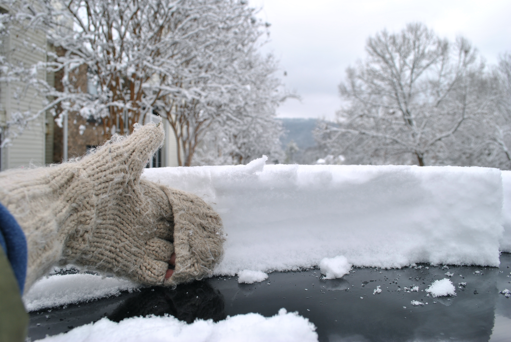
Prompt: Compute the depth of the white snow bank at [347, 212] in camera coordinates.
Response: 38.3 cm

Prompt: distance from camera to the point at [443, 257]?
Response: 37.6 cm

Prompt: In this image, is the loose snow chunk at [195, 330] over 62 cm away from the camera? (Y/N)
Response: N

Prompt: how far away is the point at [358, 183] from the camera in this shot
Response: 37.8 cm

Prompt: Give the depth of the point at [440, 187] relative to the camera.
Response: 38.1 cm

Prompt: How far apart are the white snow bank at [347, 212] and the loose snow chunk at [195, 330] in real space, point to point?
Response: 20.9 cm

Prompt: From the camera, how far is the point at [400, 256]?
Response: 37.3 cm

